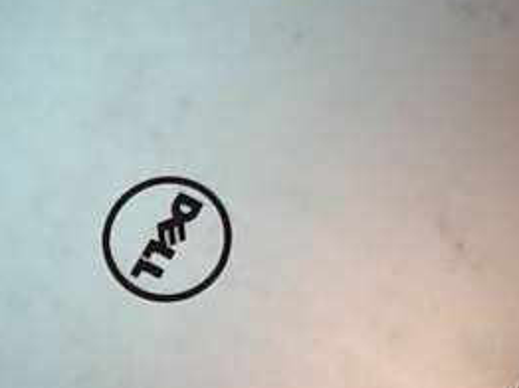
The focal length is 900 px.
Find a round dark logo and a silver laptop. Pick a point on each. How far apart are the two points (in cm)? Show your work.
Round dark logo: at (167, 228), depth ≈ 27.8 cm
Silver laptop: at (214, 189), depth ≈ 28.0 cm
Gap in the image plane ≈ 1.9 cm
Depth gap = 28.0 - 27.8 = 0.2 cm
Total distance = √(gap in the image plane² + depth gap²) = √(1.9² + 0.2²) = 1.9 cm
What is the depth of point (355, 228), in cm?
27.5
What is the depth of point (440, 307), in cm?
26.8
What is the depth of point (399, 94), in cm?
28.6
